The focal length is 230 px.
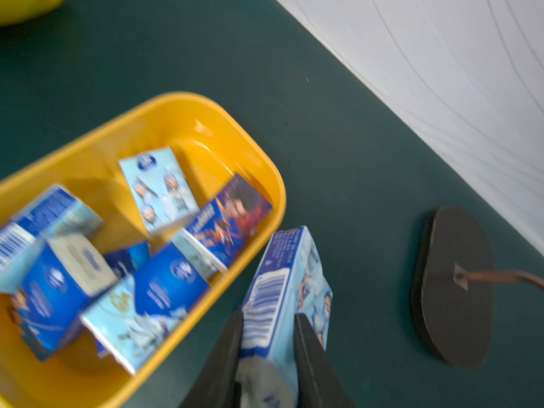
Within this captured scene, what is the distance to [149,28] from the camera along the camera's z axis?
32.5cm

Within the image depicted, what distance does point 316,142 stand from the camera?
0.370m

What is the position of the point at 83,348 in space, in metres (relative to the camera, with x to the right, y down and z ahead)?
(-0.168, 0.120, 0.193)

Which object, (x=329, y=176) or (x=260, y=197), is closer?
(x=260, y=197)

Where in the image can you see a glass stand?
[451, 282]

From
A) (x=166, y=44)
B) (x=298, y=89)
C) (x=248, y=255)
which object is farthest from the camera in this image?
(x=298, y=89)

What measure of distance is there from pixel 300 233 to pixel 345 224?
0.235m

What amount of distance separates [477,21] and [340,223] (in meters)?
0.319

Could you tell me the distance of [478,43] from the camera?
342mm

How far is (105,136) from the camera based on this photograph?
19.8 cm

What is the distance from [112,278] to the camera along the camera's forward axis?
175 mm

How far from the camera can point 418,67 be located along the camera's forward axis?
396 millimetres

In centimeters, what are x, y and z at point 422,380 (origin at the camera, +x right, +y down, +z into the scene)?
(19.1, 20.9, 30.6)

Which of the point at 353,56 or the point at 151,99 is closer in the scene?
the point at 151,99

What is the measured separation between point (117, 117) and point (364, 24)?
41.1cm

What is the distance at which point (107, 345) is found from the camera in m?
0.150

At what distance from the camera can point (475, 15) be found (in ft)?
1.072

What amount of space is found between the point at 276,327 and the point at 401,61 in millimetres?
471
